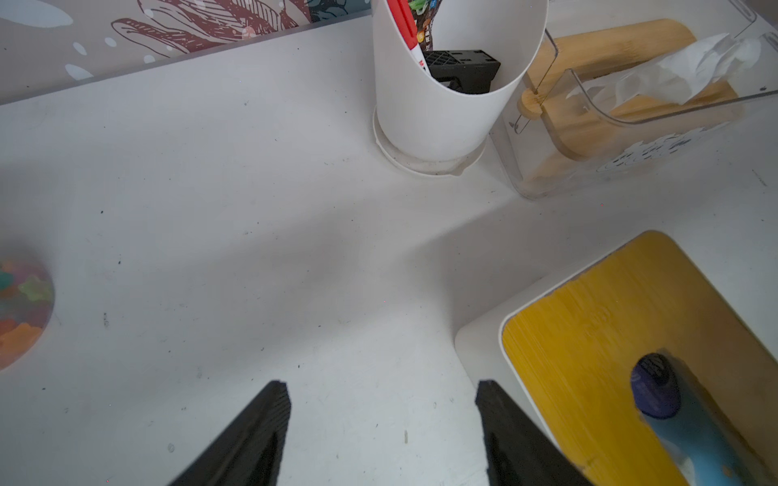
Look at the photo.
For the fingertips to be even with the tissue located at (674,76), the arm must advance 0.124 meters.
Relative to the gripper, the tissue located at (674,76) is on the right.
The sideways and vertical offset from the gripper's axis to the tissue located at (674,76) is 0.174 meters to the right and 0.095 meters up.
